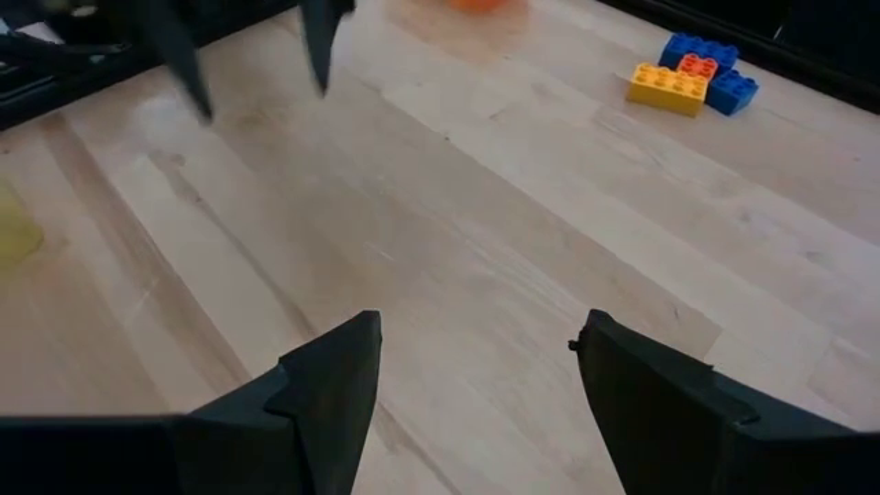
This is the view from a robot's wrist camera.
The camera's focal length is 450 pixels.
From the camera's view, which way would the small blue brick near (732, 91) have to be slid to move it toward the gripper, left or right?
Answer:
left
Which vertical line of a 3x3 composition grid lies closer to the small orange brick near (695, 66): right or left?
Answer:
right
